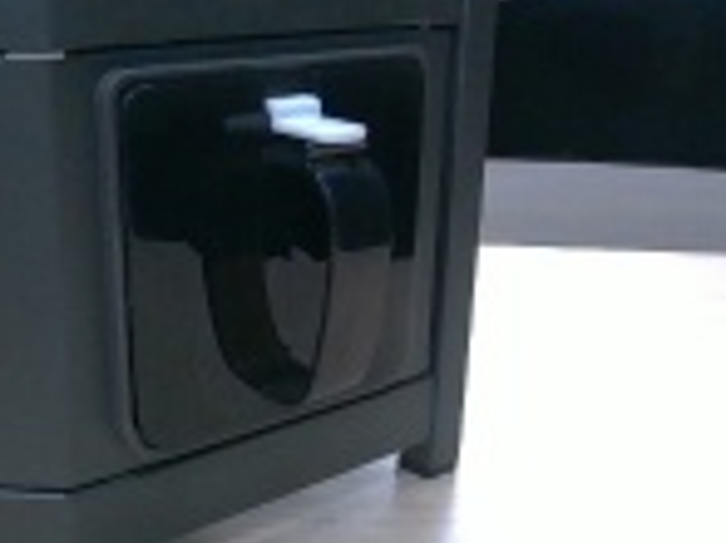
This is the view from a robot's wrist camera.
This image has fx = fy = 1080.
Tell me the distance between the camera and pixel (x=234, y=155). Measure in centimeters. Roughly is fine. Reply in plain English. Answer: Measured from the camera, pixel (x=234, y=155) is 19 centimetres away.
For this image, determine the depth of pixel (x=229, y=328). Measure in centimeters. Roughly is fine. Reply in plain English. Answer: Along the camera's viewing axis, pixel (x=229, y=328) is 20 centimetres out.
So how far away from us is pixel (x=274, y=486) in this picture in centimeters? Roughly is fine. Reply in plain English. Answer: The image puts pixel (x=274, y=486) at a depth of 23 centimetres.
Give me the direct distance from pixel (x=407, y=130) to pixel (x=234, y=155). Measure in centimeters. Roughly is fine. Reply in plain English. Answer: As the crow flies, pixel (x=407, y=130) to pixel (x=234, y=155) is 4 centimetres.
